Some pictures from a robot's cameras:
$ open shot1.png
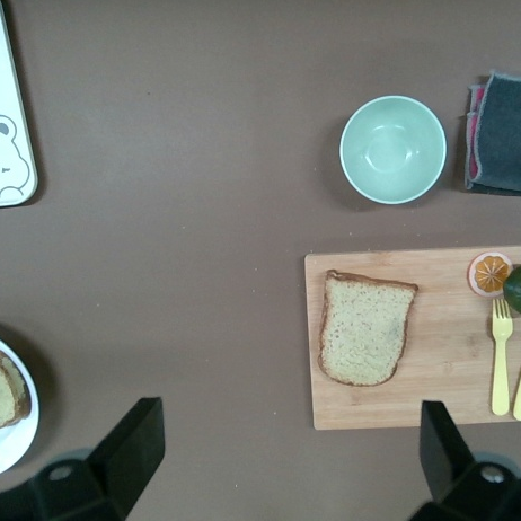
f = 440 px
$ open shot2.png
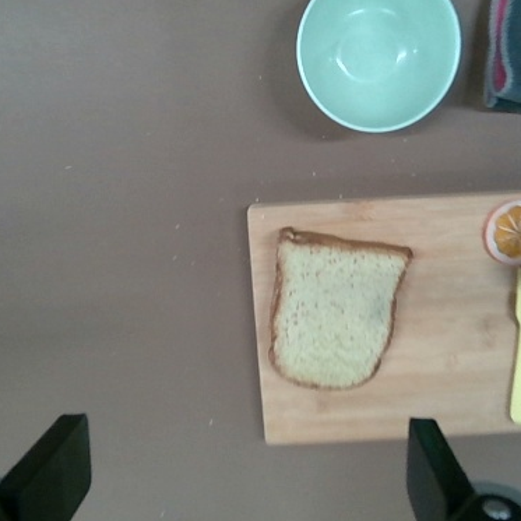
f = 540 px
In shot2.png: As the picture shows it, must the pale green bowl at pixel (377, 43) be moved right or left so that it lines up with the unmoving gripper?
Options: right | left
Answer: left
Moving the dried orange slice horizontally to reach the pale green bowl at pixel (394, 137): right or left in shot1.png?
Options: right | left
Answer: left
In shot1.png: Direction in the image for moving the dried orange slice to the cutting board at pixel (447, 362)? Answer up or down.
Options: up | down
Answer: down
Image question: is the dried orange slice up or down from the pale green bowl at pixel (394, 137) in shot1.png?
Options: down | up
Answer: down
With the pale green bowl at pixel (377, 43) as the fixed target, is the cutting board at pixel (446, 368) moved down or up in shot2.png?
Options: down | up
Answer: up
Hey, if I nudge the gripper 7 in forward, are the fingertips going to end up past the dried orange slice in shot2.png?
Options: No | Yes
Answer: No
